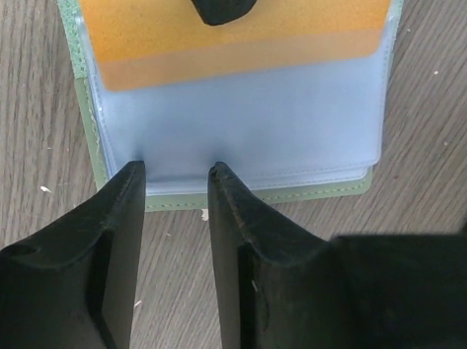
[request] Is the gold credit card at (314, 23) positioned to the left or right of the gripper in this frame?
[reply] right
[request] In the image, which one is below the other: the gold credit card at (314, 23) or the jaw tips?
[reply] the jaw tips
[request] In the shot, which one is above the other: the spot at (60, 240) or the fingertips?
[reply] the fingertips
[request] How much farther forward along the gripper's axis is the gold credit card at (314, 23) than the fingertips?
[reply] approximately 1.6 centimeters
